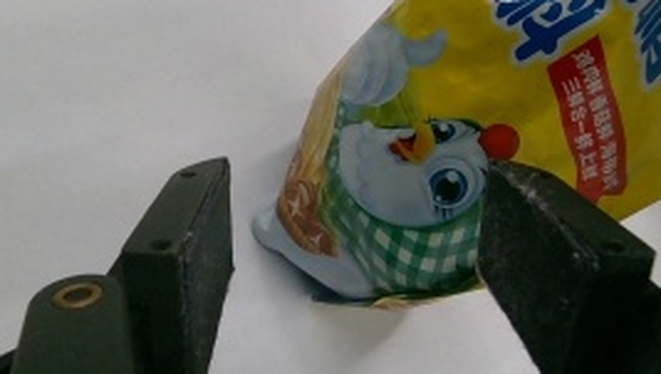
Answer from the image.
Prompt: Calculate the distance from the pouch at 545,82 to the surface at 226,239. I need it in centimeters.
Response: 7.9 centimeters

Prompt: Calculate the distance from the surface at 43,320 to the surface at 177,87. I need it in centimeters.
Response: 15.8 centimeters

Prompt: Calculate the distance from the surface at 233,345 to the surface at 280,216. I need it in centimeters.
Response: 4.5 centimeters

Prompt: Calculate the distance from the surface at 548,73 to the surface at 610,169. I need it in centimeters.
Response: 3.6 centimeters

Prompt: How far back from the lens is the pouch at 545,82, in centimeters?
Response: 12.4 centimeters

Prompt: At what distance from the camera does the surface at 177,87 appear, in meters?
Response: 0.210 meters

